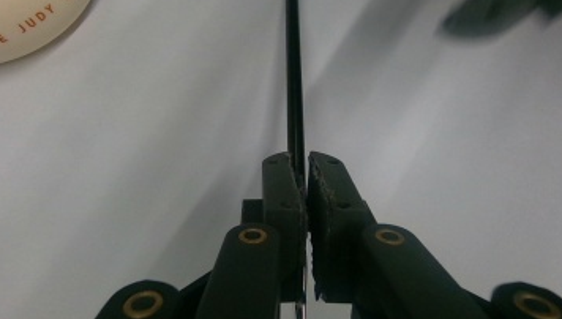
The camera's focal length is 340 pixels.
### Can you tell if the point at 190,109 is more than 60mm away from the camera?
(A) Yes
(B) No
A

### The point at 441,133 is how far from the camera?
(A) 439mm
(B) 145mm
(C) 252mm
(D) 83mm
B

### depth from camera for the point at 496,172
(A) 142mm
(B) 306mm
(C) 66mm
A

